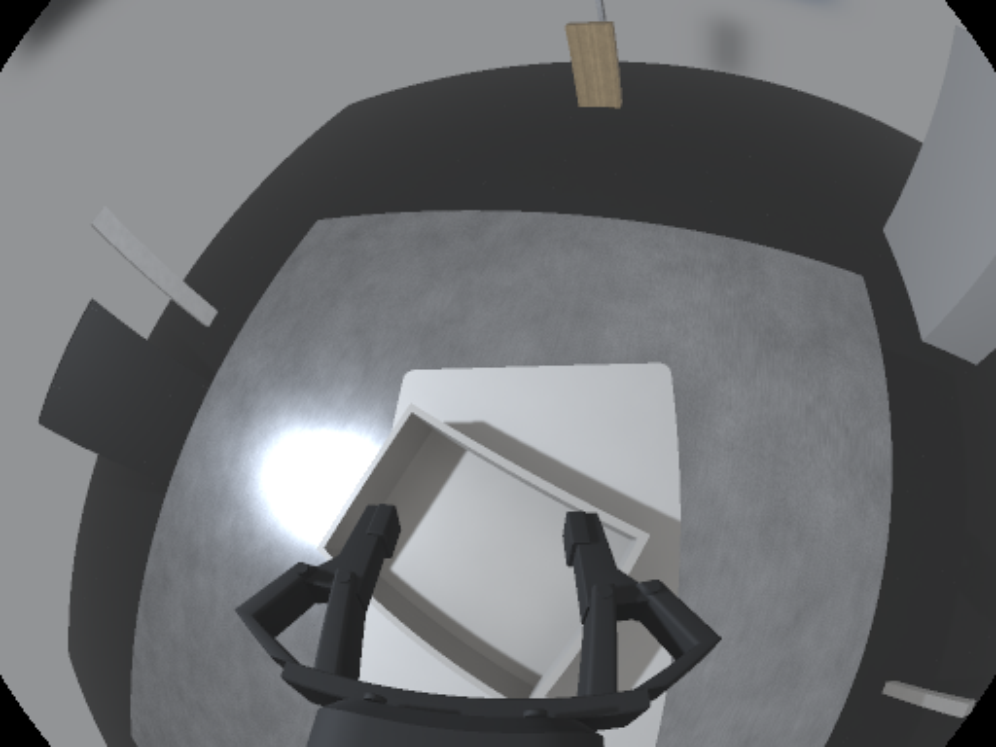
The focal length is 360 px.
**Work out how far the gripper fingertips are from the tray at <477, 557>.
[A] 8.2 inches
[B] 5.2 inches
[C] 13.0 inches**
[B] 5.2 inches

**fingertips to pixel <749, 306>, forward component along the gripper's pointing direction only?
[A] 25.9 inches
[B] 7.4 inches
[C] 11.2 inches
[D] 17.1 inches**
[B] 7.4 inches

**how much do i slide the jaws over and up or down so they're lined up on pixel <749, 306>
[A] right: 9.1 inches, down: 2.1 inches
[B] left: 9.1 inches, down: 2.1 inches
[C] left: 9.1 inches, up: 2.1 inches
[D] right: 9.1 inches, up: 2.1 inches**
[D] right: 9.1 inches, up: 2.1 inches

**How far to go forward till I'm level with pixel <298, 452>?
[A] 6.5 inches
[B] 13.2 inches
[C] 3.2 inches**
[A] 6.5 inches

